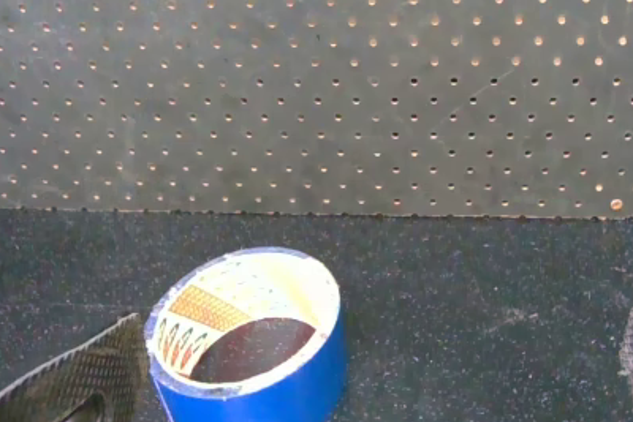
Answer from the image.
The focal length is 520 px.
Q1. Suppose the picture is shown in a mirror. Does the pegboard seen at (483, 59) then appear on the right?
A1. no

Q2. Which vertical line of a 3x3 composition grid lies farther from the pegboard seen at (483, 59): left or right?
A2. left

